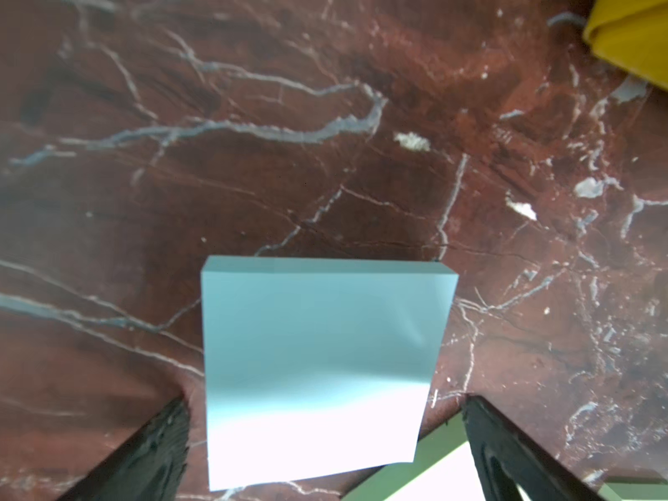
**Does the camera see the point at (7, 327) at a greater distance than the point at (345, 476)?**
No

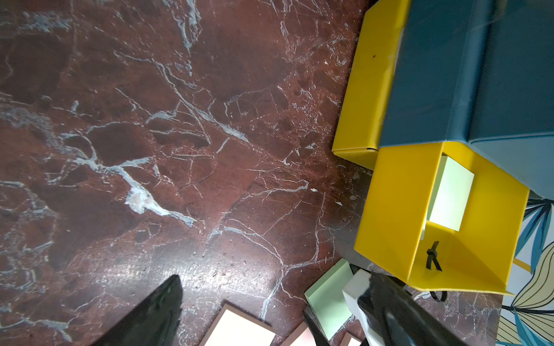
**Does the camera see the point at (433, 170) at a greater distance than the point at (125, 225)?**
No

